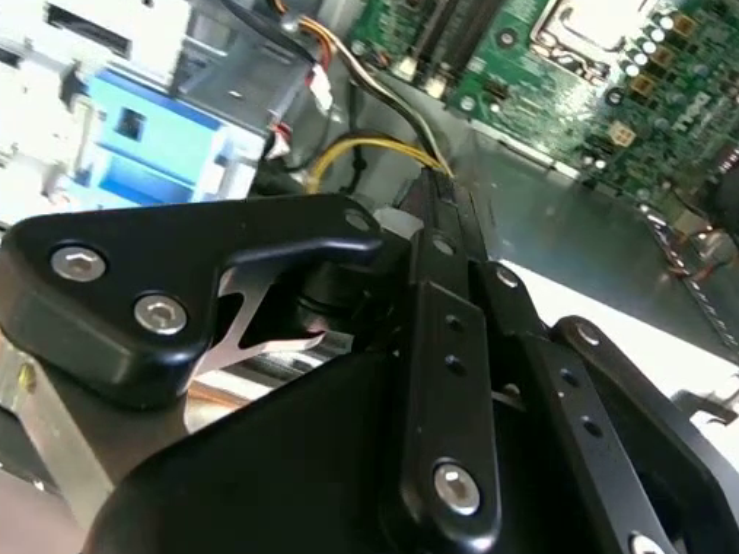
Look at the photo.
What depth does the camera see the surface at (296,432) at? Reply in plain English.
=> The surface at (296,432) has a depth from the camera of 72 millimeters.
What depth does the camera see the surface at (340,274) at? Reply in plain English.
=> The surface at (340,274) has a depth from the camera of 110 millimeters.
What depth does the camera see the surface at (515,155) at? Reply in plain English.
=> The surface at (515,155) has a depth from the camera of 362 millimeters.
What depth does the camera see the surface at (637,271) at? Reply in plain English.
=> The surface at (637,271) has a depth from the camera of 297 millimeters.
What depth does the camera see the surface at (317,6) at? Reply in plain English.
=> The surface at (317,6) has a depth from the camera of 324 millimeters.
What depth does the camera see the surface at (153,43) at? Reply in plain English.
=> The surface at (153,43) has a depth from the camera of 192 millimeters.
